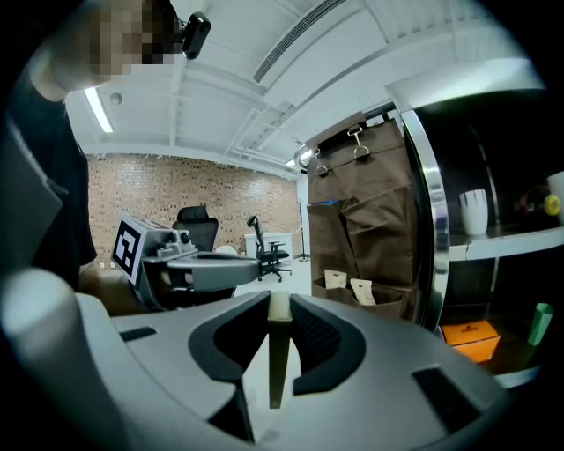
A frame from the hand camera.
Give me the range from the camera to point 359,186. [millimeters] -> 251 millimeters or so.
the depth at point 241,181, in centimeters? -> Roughly 311.9 centimeters.
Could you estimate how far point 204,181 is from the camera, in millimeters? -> About 2560 millimeters.
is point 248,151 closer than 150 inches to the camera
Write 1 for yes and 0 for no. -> 1
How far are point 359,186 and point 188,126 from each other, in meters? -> Roughly 3.087 meters in a straight line.
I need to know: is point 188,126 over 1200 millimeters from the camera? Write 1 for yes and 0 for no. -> 1
